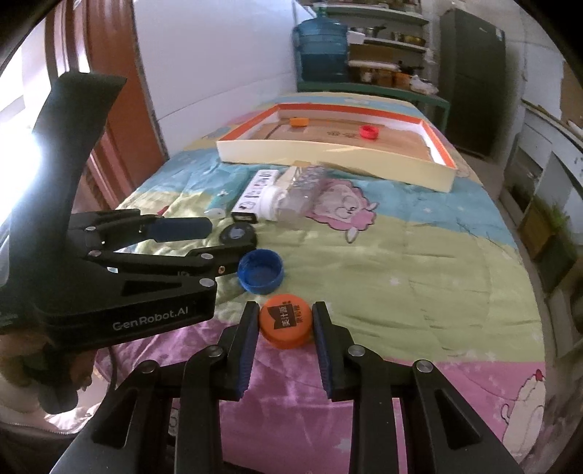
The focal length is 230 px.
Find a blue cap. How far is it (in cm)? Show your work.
Position in the image: (259, 272)
Endpoints: (237, 271), (283, 271)
Size in pixels = 283 − 237 = 46 px
True size ≈ 3.0 cm
Depth = focal length × true size ÷ size in pixels = 230 × 3.0 ÷ 46 = 15.0 cm
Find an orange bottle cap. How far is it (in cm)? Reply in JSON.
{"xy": [286, 316], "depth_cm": 11.6}
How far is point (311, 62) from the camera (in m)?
0.871
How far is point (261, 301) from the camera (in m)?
0.140
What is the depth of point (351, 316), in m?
0.128
